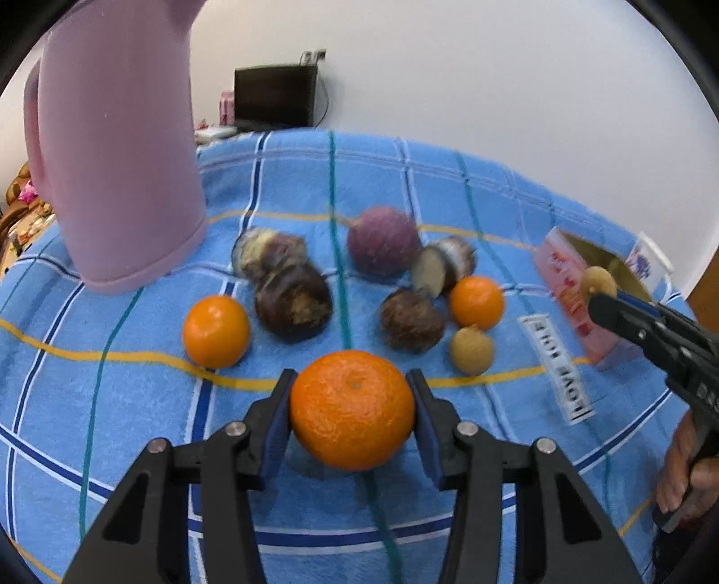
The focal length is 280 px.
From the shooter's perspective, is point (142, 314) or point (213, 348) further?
point (142, 314)

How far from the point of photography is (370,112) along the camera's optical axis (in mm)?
1241

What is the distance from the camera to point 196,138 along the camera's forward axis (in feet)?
5.14

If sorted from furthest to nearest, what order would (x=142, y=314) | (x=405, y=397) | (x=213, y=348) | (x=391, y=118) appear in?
(x=391, y=118) > (x=142, y=314) > (x=213, y=348) > (x=405, y=397)

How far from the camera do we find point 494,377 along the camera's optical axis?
0.15 m

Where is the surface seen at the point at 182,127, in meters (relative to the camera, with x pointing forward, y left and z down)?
(0.136, 0.120, -0.128)

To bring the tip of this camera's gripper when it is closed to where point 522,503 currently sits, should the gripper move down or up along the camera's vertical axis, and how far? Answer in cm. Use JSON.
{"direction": "down", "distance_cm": 2.4}

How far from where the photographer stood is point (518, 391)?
14.4cm

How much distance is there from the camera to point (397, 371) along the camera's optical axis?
101mm

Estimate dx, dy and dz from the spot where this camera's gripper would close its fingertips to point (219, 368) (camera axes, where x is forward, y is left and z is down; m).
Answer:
(0.001, 0.070, -0.002)

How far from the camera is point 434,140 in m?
1.16

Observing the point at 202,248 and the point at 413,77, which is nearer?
the point at 202,248

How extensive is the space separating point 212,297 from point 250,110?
203.6 centimetres

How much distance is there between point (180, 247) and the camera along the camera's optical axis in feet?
0.58

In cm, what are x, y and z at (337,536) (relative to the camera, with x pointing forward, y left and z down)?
(8.2, 0.6, 9.2)

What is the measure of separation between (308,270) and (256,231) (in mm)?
51

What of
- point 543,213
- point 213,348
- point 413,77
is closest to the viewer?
point 213,348

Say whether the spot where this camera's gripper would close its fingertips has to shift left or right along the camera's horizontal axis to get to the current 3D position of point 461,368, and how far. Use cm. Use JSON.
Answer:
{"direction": "right", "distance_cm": 6.2}

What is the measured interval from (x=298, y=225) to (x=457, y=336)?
0.512 ft

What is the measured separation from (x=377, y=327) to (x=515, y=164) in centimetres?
131.2

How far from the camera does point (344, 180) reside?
0.25 m

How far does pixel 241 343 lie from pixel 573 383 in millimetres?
225

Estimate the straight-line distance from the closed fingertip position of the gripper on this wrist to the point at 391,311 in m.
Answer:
0.04

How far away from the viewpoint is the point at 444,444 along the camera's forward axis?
0.235 feet

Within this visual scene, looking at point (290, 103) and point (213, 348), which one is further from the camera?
point (290, 103)

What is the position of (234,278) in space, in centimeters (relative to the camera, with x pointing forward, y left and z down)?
(17.5, 8.0, -1.9)

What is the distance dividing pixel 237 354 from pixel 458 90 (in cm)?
143.6
